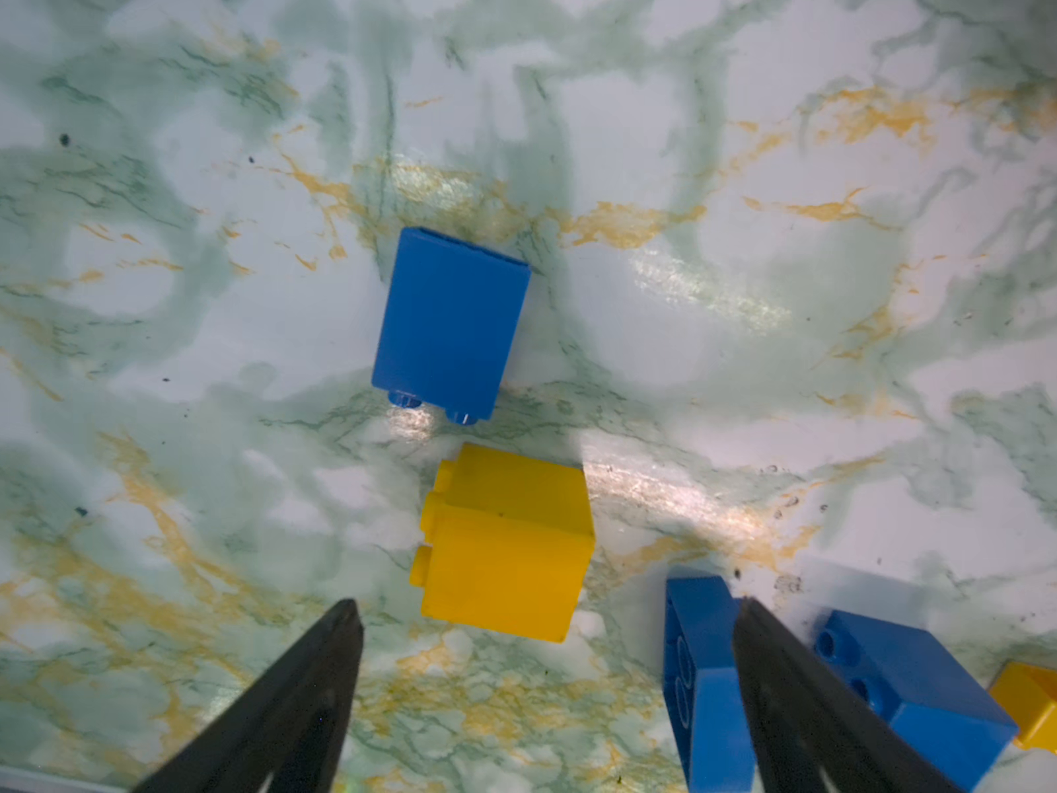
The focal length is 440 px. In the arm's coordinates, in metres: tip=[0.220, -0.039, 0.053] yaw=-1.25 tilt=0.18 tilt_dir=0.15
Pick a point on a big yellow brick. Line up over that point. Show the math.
Big yellow brick: at (505, 542)
Going straight down, the gripper lands at: (537, 562)
Error right in the image ≈ -0.008 m
Error up in the image ≈ 0.005 m
Image right, in the arm's axes = (cos(yaw), sin(yaw)) = (cos(-1.25), sin(-1.25)) = (0.315, -0.949)
Image up, in the arm's axes = (-sin(yaw), cos(yaw)) = (0.949, 0.315)
Move = error right × image right + error up × image up = -0.008 × (0.315, -0.949) + 0.005 × (0.949, 0.315) = (0.002, 0.009) m
Target = tip + move = (0.220, -0.039) + (0.002, 0.009) = (0.222, -0.030) m
Distance to move = √(0.002² + 0.009²) = 0.009 m
Lined up before moving (within 0.02 m)? 0.009 < 0.02, so yes
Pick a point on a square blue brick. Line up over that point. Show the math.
Square blue brick: at (912, 686)
Going straight down, the gripper lands at: (537, 562)
Error right in the image ≈ 0.112 m
Error up in the image ≈ -0.049 m
Image right, in the arm's axes = (cos(yaw), sin(yaw)) = (cos(-1.25), sin(-1.25)) = (0.315, -0.949)
Image up, in the arm's axes = (-sin(yaw), cos(yaw)) = (0.949, 0.315)
Move = error right × image right + error up × image up = 0.112 × (0.315, -0.949) + (-0.049) × (0.949, 0.315) = (-0.011, -0.122) m
Target = tip + move = (0.220, -0.039) + (-0.011, -0.122) = (0.209, -0.161) m
Distance to move = √((-0.011)² + (-0.122)²) = 0.122 m
Lined up before moving (within 0.02 m)? 0.122 ≥ 0.02, so no
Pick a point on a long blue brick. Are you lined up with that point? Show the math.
Long blue brick: at (699, 679)
Going straight down, the gripper lands at: (537, 562)
Error right in the image ≈ 0.045 m
Error up in the image ≈ -0.038 m
Image right, in the arm's axes = (cos(yaw), sin(yaw)) = (cos(-1.25), sin(-1.25)) = (0.315, -0.949)
Image up, in the arm's axes = (-sin(yaw), cos(yaw)) = (0.949, 0.315)
Move = error right × image right + error up × image up = 0.045 × (0.315, -0.949) + (-0.038) × (0.949, 0.315) = (-0.022, -0.055) m
Target = tip + move = (0.220, -0.039) + (-0.022, -0.055) = (0.198, -0.094) m
Distance to move = √((-0.022)² + (-0.055)²) = 0.059 m
Lined up (within 0.02 m)? 0.059 ≥ 0.02, so no
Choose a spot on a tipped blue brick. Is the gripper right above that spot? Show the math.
Tipped blue brick: at (450, 322)
Going straight down, the gripper lands at: (537, 562)
Error right in the image ≈ -0.021 m
Error up in the image ≈ 0.054 m
Image right, in the arm's axes = (cos(yaw), sin(yaw)) = (cos(-1.25), sin(-1.25)) = (0.315, -0.949)
Image up, in the arm's axes = (-sin(yaw), cos(yaw)) = (0.949, 0.315)
Move = error right × image right + error up × image up = -0.021 × (0.315, -0.949) + 0.054 × (0.949, 0.315) = (0.045, 0.037) m
Target = tip + move = (0.220, -0.039) + (0.045, 0.037) = (0.265, -0.002) m
Distance to move = √(0.045² + 0.037²) = 0.058 m
Lined up (within 0.02 m)? 0.058 ≥ 0.02, so no
